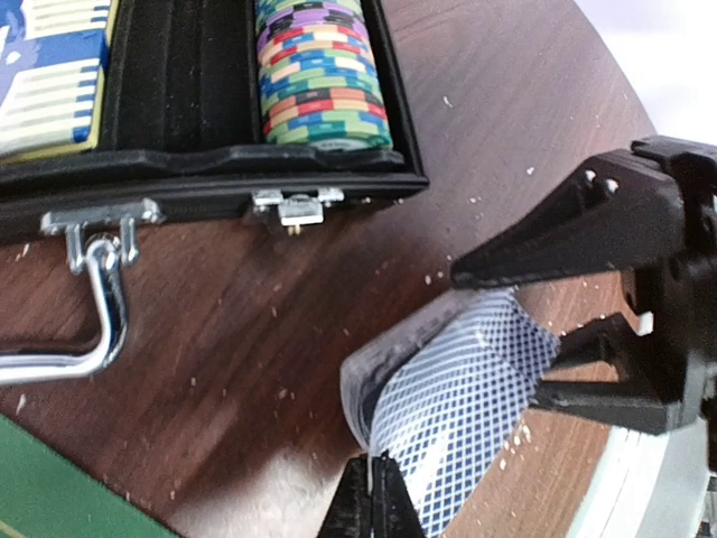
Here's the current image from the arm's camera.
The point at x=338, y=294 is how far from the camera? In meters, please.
0.137 m
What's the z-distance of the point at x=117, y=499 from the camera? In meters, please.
0.086 m
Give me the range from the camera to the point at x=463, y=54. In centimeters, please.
19.7 cm
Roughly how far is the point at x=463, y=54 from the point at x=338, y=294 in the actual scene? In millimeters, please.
169 mm
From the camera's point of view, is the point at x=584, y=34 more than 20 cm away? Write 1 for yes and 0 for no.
1
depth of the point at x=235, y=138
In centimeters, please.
11.7 cm
